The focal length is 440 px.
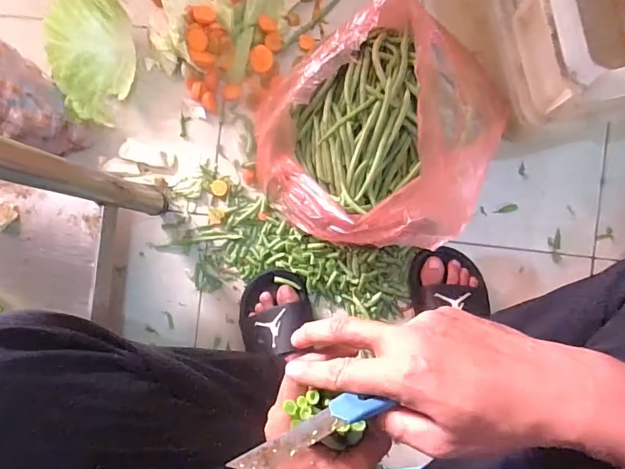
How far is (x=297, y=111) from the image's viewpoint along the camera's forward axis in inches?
27.11

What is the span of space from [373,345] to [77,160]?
2.208ft

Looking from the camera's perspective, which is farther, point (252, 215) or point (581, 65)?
point (252, 215)

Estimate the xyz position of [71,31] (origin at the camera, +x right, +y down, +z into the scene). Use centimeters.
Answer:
(-38.5, -32.4, 72.6)

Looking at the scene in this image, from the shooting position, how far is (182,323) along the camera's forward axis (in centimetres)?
72.3

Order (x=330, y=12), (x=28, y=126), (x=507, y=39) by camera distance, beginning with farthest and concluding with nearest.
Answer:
(x=330, y=12)
(x=28, y=126)
(x=507, y=39)

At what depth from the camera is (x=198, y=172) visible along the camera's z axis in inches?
28.71

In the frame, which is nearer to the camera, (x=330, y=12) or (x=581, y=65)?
(x=581, y=65)

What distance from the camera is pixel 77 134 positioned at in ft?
2.440

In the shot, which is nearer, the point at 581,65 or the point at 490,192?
the point at 581,65

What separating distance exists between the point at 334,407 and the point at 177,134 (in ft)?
1.963

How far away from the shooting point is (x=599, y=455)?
22.1 cm

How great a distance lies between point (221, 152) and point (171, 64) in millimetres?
161

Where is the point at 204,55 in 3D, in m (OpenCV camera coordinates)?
(-0.170, -0.281, 0.713)

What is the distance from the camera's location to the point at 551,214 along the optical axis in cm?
67.6

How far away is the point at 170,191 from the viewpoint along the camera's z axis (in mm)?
731

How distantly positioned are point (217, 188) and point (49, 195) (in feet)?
0.780

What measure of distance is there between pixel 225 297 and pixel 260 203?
16.3 cm

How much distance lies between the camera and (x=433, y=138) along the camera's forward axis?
53.7 cm

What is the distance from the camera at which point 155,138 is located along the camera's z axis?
73.9 centimetres

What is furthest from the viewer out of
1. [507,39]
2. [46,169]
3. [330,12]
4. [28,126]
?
[330,12]

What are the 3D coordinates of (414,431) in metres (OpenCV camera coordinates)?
(0.058, 0.113, 0.248)

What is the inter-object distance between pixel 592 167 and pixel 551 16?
301mm
